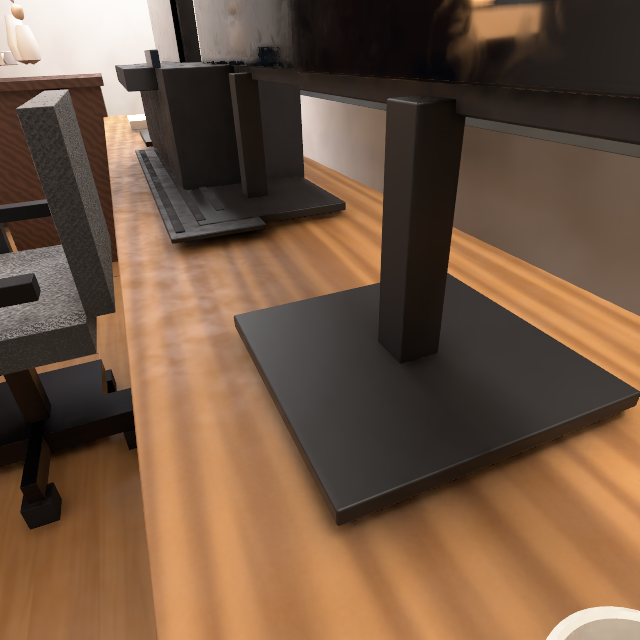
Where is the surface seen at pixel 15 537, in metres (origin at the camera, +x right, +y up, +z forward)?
(-0.758, -0.541, 1.141)

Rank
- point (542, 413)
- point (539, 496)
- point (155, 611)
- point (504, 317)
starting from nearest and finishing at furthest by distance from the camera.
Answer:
point (155, 611) → point (539, 496) → point (542, 413) → point (504, 317)

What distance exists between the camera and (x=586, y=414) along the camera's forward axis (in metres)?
0.336

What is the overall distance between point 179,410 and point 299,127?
740 mm

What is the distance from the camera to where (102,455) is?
4.482 feet

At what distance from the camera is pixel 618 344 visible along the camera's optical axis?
0.453 metres

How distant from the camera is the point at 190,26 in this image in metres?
1.206

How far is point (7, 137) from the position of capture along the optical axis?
219.0 centimetres

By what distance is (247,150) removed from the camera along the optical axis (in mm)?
816

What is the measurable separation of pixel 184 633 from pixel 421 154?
0.316 metres

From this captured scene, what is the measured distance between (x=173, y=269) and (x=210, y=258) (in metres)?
0.058

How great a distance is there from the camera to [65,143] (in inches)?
33.33

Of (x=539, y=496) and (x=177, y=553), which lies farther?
(x=539, y=496)

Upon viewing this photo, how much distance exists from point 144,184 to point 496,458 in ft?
3.346

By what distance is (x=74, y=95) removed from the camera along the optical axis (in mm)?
2217

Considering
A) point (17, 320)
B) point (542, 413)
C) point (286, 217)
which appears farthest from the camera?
point (17, 320)

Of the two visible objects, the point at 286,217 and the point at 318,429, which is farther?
the point at 286,217

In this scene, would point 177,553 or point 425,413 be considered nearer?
point 177,553

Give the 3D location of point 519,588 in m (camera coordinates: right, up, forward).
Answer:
(0.111, -0.149, 0.254)

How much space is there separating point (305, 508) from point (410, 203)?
0.724ft

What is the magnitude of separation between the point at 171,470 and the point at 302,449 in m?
0.100

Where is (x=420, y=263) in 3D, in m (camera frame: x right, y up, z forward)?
(0.077, 0.043, 0.351)

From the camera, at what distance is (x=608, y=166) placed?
3.741 ft
